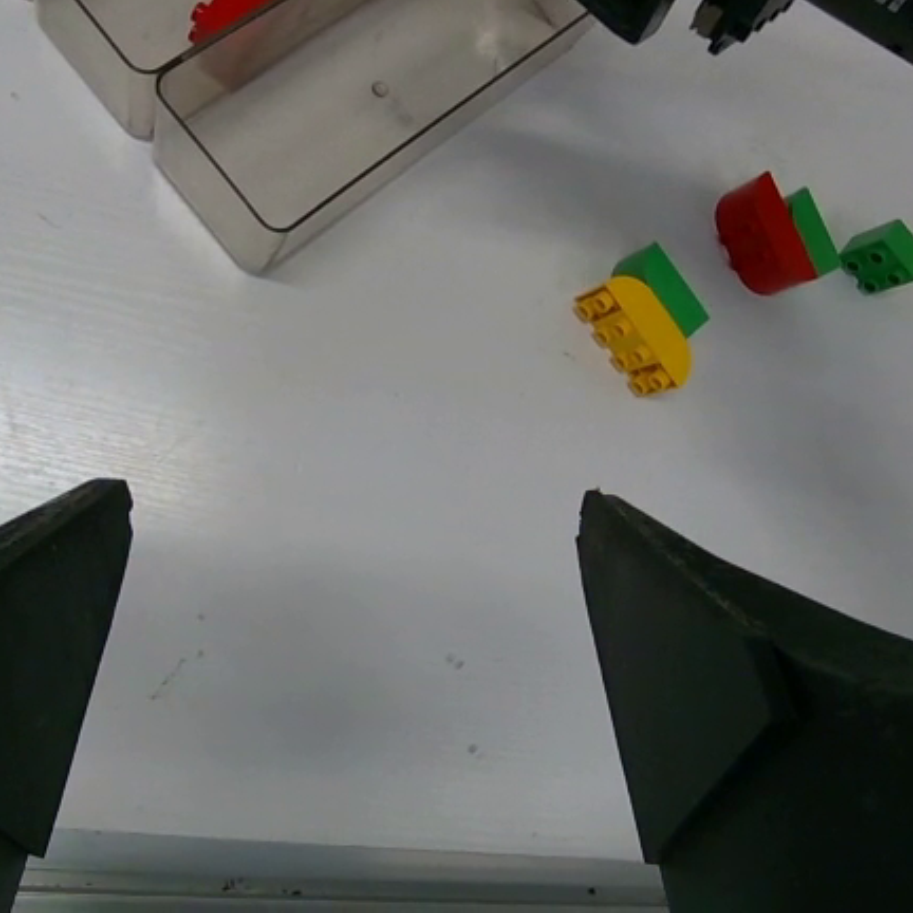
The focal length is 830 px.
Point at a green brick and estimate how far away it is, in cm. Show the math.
Position in the image: (802, 206)
Edge pixels: (798, 194), (831, 271)
Size in pixels = √((831 - 798)² + (271 - 194)²) = 84 px
True size ≈ 4.5 cm
Distance from the camera = focal length × true size / size in pixels = 830 × 4.5 / 84 = 44.5 cm
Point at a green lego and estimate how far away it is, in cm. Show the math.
Position in the image: (651, 267)
Edge pixels: (631, 256), (707, 320)
Size in pixels = √((707 - 631)² + (320 - 256)²) = 99 px
True size ≈ 4.9 cm
Distance from the camera = focal length × true size / size in pixels = 830 × 4.9 / 99 = 41.1 cm
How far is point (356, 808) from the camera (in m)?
0.362
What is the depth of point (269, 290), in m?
0.380
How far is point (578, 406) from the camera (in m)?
0.418
